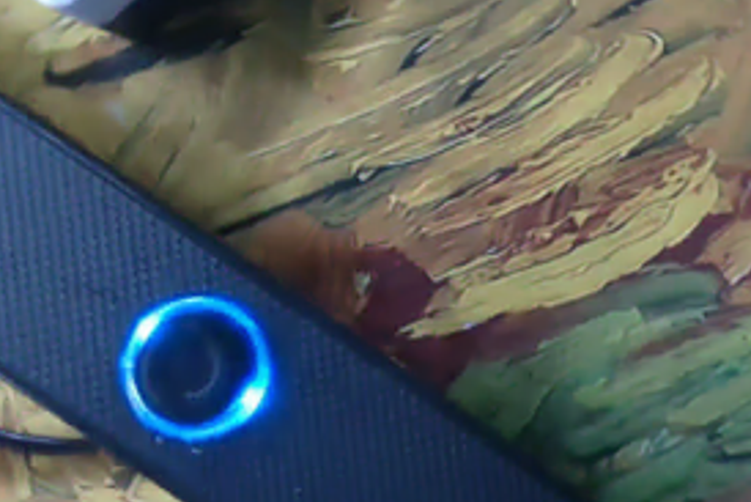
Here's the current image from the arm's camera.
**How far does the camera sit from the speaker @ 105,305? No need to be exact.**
31 centimeters.

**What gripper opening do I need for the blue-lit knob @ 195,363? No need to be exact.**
4 centimeters, roughly.

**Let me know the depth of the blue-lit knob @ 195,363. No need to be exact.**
The blue-lit knob @ 195,363 sits about 31 centimeters away.

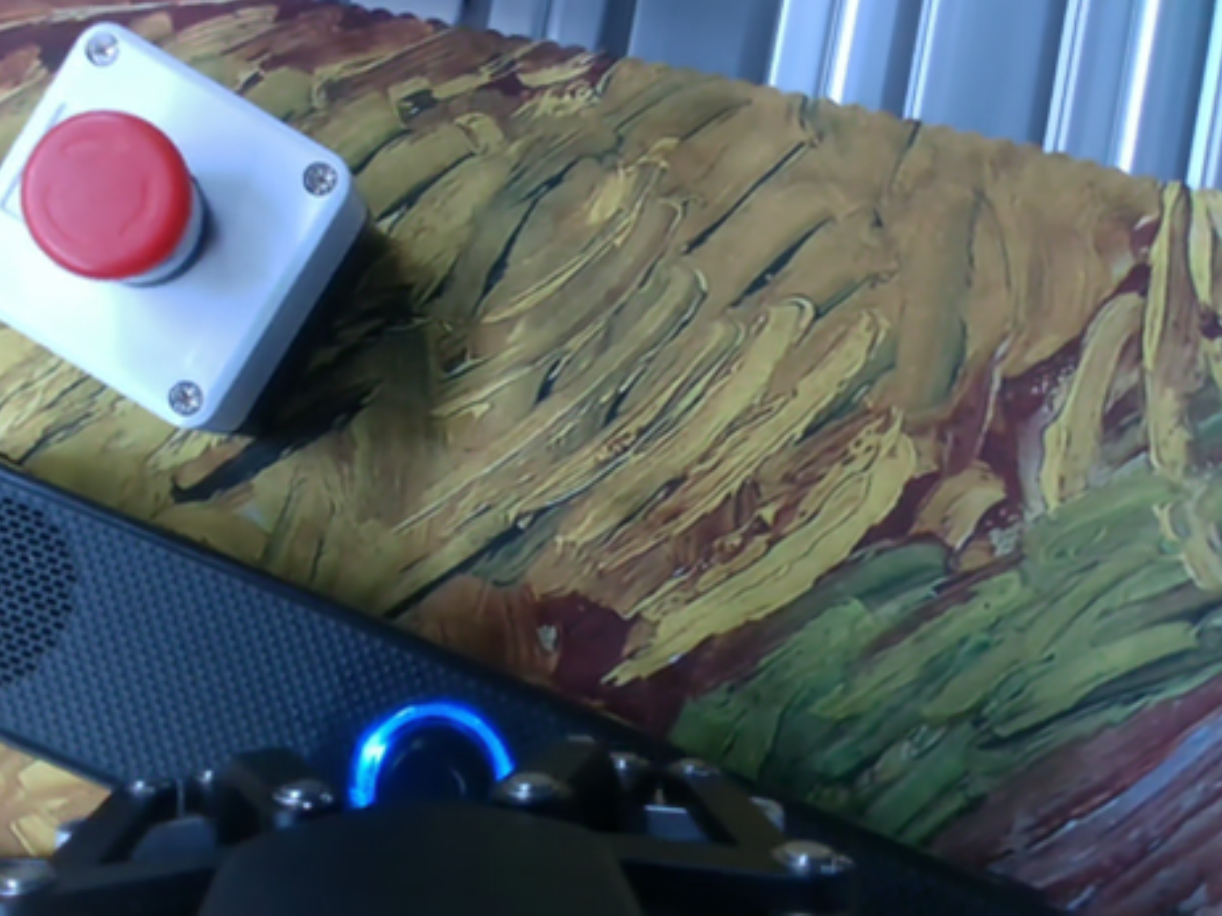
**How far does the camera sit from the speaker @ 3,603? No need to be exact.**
28 centimeters.

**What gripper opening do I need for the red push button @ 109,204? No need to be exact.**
3 centimeters, roughly.

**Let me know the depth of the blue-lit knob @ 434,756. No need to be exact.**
The blue-lit knob @ 434,756 sits about 26 centimeters away.

